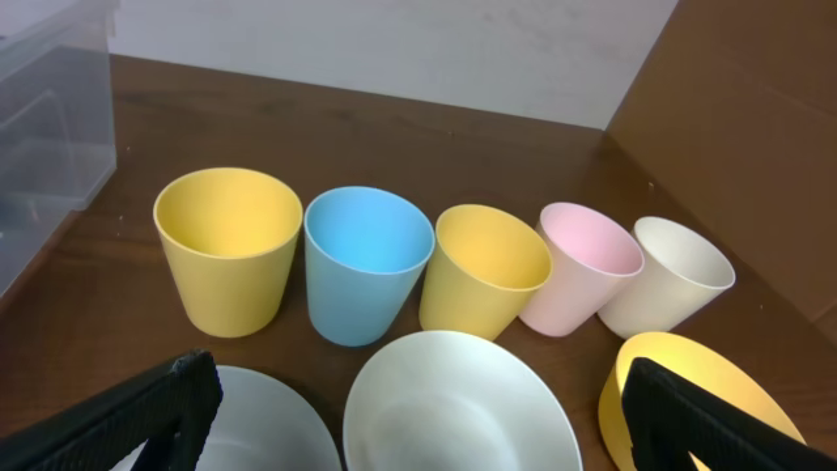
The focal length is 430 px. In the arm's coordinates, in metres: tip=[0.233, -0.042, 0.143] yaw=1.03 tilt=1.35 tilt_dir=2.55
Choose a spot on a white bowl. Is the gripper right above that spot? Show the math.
White bowl: at (454, 411)
Where the gripper would land: below the image
Gap right in the image: about 0.055 m
Gap up in the image: about 0.083 m
Image right, in the arm's axes = (cos(yaw), sin(yaw)) = (cos(1.03), sin(1.03)) = (0.515, 0.857)
Image up, in the arm's axes = (-sin(yaw), cos(yaw)) = (-0.857, 0.515)
Move = gap right * image right + gap up * image up = 0.055 * (0.515, 0.857) + 0.083 * (-0.857, 0.515) = (-0.043, 0.090) m
New position = tip + move = (0.233, -0.042) + (-0.043, 0.090) = (0.190, 0.048) m
Length of the move = sqrt((-0.043)^2 + 0.090^2) = 0.100 m
Lined up (within 0.02 m)? 0.100 >= 0.02, so no
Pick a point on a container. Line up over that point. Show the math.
Container: at (56, 110)
Where the gripper would land: below the image
Gap right in the image: about -0.207 m
Gap up in the image: about 0.187 m
Image right, in the arm's axes = (cos(yaw), sin(yaw)) = (cos(1.03), sin(1.03)) = (0.515, 0.857)
Image up, in the arm's axes = (-sin(yaw), cos(yaw)) = (-0.857, 0.515)
Move = gap right * image right + gap up * image up = -0.207 * (0.515, 0.857) + 0.187 * (-0.857, 0.515) = (-0.267, -0.081) m
New position = tip + move = (0.233, -0.042) + (-0.267, -0.081) = (-0.034, -0.123) m
Length of the move = sqrt((-0.267)^2 + (-0.081)^2) = 0.279 m
Lined up before moving (within 0.02 m)? 0.279 >= 0.02, so no
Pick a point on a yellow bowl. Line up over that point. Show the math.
Yellow bowl: at (670, 348)
Where the gripper would land: below the image
Gap right in the image: about 0.203 m
Gap up in the image: about 0.129 m
Image right, in the arm's axes = (cos(yaw), sin(yaw)) = (cos(1.03), sin(1.03)) = (0.515, 0.857)
Image up, in the arm's axes = (-sin(yaw), cos(yaw)) = (-0.857, 0.515)
Move = gap right * image right + gap up * image up = 0.203 * (0.515, 0.857) + 0.129 * (-0.857, 0.515) = (-0.006, 0.240) m
New position = tip + move = (0.233, -0.042) + (-0.006, 0.240) = (0.227, 0.198) m
Length of the move = sqrt((-0.006)^2 + 0.240^2) = 0.240 m
Lined up before moving (within 0.02 m)? 0.240 >= 0.02, so no
